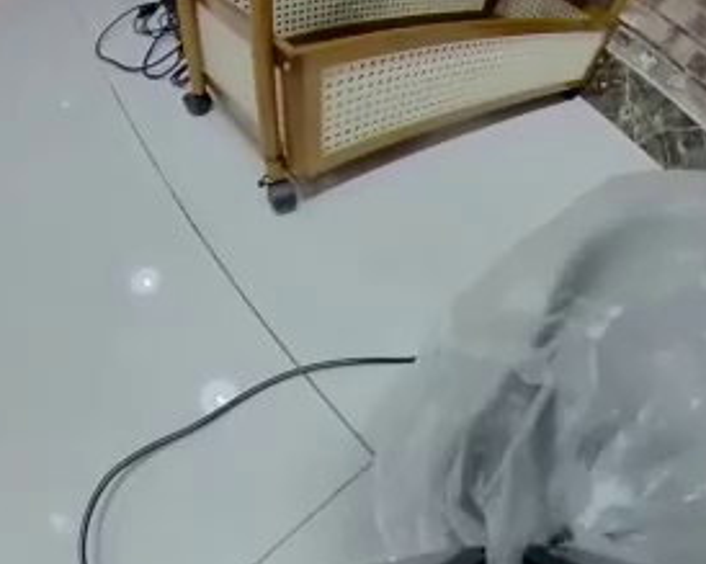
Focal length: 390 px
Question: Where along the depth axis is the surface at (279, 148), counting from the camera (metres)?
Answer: That's 0.435 metres.

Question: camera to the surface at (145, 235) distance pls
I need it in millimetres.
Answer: It's roughly 472 millimetres from the lens.

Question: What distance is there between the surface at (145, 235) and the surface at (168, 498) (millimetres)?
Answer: My estimate is 289 millimetres.

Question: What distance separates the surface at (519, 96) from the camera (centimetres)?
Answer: Somewhere near 58.8 centimetres.

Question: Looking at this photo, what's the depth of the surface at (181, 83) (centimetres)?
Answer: Maybe 63.8 centimetres.

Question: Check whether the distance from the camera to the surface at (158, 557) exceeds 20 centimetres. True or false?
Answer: true

